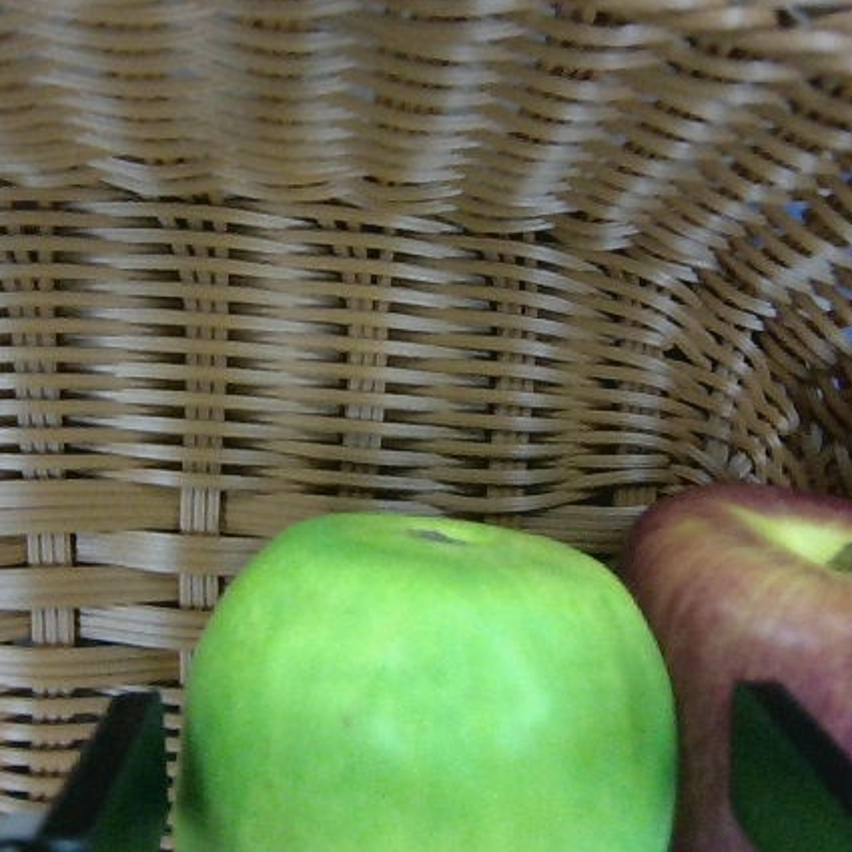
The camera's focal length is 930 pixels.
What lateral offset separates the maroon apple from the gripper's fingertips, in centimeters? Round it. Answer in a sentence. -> Measured sideways from the fingers, the position of the maroon apple is 7 centimetres right.
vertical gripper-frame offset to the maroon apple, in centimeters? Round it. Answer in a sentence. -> In the gripper's frame, the maroon apple's up/down displacement from the approach line is 2 centimetres up.
